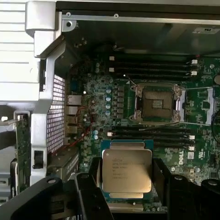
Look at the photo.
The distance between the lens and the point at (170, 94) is 13.2 inches.
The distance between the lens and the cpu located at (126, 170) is 5.2 inches.
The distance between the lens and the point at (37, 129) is 7.6 inches.
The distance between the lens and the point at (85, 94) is 13.5 inches.
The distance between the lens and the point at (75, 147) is 13.3 inches.
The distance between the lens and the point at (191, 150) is 12.7 inches.
